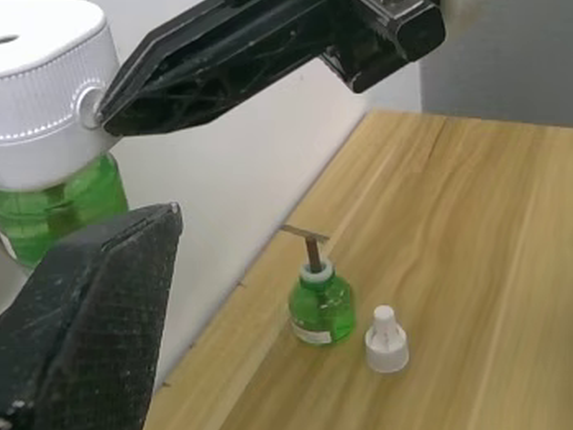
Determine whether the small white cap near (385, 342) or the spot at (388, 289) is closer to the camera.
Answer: The small white cap near (385, 342)
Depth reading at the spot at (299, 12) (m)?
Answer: Roughly 0.178 m
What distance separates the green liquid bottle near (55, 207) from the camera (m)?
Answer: Roughly 0.201 m
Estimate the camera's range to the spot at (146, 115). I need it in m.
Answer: Roughly 0.183 m
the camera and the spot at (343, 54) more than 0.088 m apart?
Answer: Yes
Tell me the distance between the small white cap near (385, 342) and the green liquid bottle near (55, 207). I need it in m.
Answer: Roughly 0.249 m
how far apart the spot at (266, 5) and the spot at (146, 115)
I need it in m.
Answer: Roughly 0.045 m
